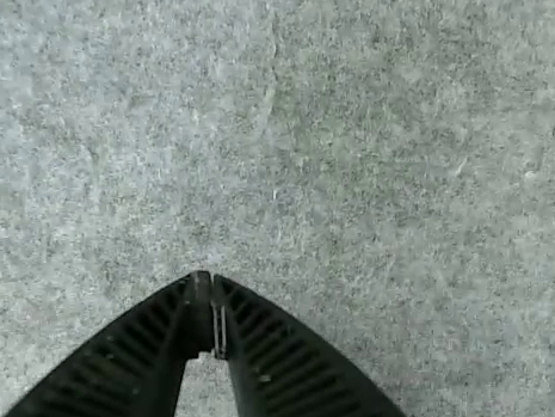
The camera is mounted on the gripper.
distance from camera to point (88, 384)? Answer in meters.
0.090 m

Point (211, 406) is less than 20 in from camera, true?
yes

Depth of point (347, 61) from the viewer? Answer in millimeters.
209 mm

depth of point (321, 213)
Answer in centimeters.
21.4 cm

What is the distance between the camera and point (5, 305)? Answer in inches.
7.7 in

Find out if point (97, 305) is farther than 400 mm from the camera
no

